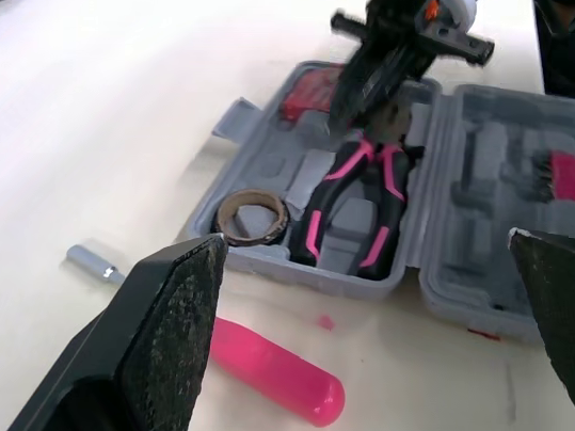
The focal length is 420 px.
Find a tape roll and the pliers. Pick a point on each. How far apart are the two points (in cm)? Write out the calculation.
Tape roll: at (245, 197), depth ≈ 24.4 cm
Pliers: at (380, 142), depth ≈ 27.4 cm
Offset across the image ≈ 8.8 cm
Depth offset = 27.4 - 24.4 = 3.0 cm
Distance = sqrt(offset across the image^2 + depth offset^2) = sqrt(8.8^2 + 3.0^2) = 9.3 cm
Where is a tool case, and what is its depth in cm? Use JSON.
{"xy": [482, 134], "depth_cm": 28.0}
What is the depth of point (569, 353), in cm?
8.0
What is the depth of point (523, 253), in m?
0.100
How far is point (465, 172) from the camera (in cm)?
25.9
